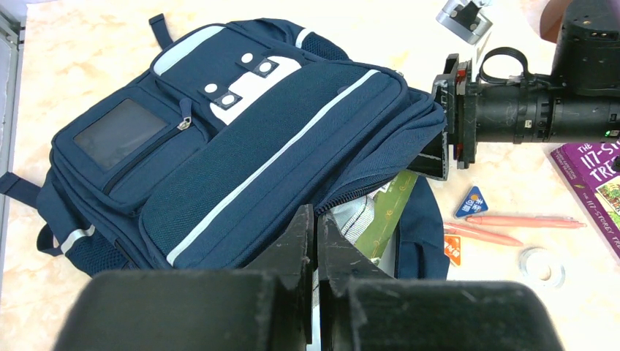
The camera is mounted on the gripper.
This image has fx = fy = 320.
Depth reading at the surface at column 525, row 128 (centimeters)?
~27.2 cm
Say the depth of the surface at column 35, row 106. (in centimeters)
~44.9 cm
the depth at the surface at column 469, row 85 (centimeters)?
~26.4 cm
